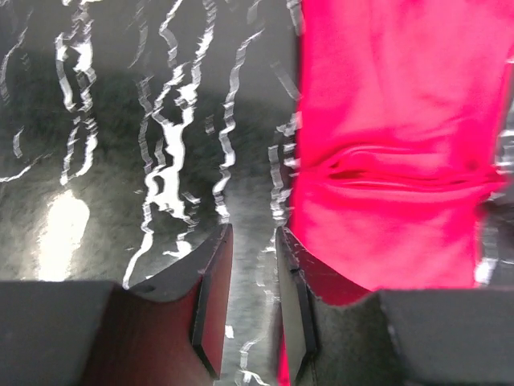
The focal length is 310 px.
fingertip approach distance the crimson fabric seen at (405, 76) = 157mm.
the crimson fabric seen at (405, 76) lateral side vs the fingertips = Right.
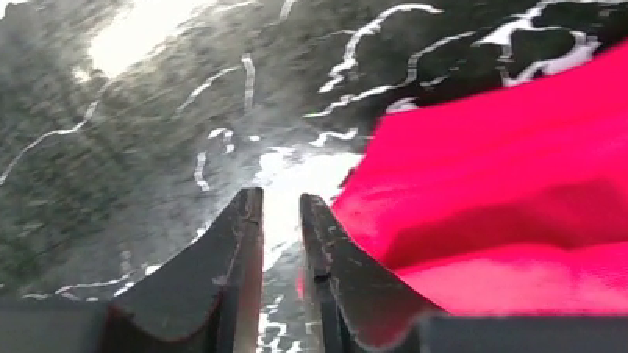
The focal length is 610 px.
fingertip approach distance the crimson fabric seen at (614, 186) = 14mm.
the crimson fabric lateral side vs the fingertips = Right.
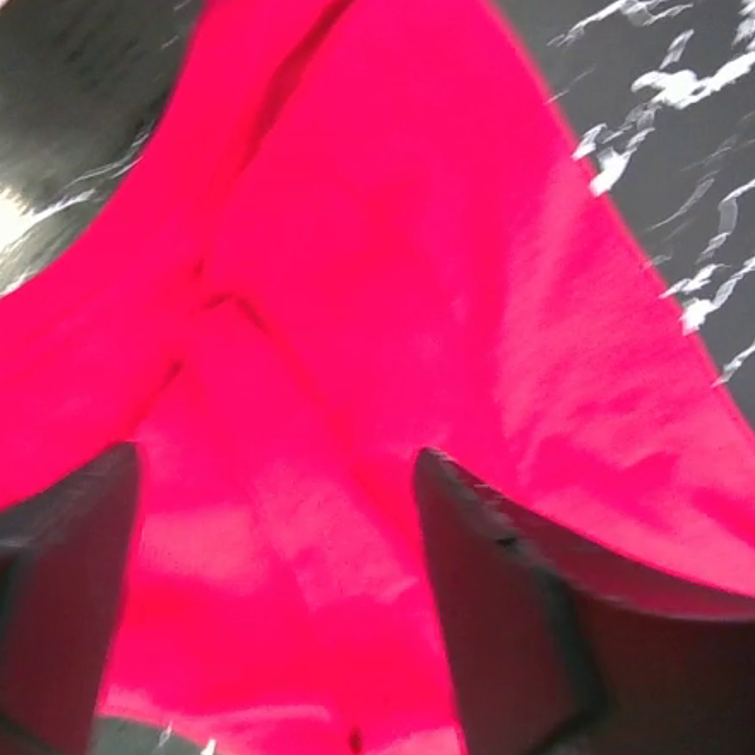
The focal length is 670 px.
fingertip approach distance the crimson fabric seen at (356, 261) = 90mm.
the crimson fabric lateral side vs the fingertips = Right.
